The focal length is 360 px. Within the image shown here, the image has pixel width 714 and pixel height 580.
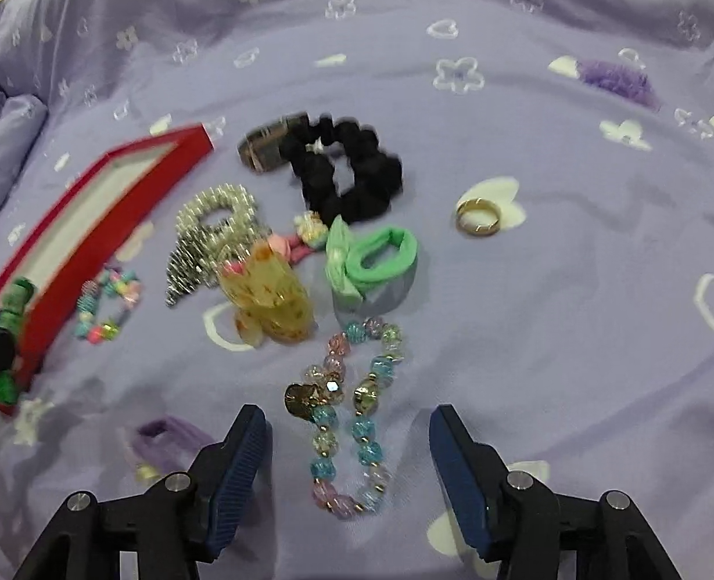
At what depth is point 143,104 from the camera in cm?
41.1

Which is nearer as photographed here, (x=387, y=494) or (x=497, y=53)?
(x=387, y=494)

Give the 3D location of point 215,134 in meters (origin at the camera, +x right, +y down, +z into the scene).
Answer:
(-0.135, -0.154, 0.305)

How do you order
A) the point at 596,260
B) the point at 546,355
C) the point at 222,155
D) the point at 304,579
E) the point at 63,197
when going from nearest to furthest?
the point at 304,579 → the point at 546,355 → the point at 596,260 → the point at 222,155 → the point at 63,197

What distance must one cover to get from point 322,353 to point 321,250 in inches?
2.35

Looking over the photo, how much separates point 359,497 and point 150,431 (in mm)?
81

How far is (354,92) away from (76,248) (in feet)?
0.82

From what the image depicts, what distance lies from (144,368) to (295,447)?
9.4cm

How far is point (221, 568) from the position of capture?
8.6 centimetres

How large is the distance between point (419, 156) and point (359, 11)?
0.33 m

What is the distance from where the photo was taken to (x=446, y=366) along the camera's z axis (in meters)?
0.12

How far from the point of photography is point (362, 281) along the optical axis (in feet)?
0.46

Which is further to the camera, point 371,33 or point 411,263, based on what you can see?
point 371,33

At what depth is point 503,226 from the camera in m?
0.16

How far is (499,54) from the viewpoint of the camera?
11.21 inches

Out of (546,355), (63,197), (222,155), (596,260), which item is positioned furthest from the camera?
(63,197)

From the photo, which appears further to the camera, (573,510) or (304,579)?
(304,579)

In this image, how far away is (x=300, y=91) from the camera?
29.8 centimetres

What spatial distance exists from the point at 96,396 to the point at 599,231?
273 mm

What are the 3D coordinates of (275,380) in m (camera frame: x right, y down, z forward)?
(-0.032, 0.035, 0.134)

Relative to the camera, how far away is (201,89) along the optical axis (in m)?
0.38

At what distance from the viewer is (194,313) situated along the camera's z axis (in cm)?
17.0

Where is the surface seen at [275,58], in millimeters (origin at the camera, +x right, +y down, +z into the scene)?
(-94, -279, 354)
